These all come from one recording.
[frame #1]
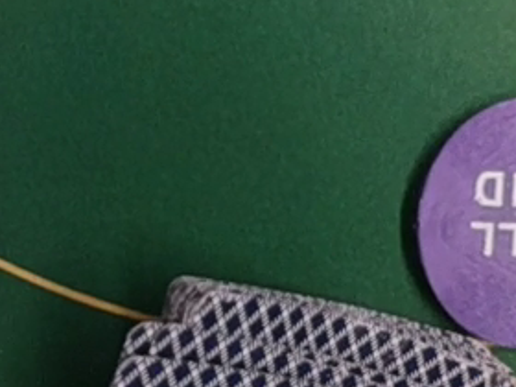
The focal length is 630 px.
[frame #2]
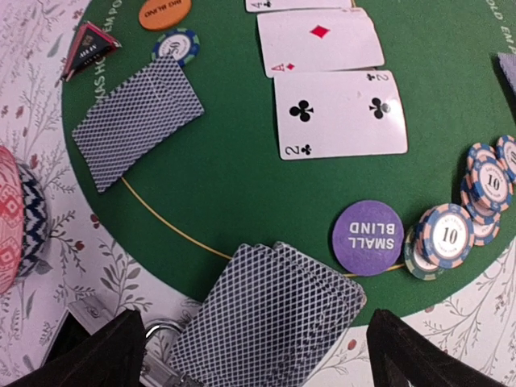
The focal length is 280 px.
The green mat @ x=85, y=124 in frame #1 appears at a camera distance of 11.3 cm.
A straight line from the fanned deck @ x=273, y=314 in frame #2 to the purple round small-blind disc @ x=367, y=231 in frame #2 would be 7.4 cm long.
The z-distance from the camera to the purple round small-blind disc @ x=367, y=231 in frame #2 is 15.6 cm.
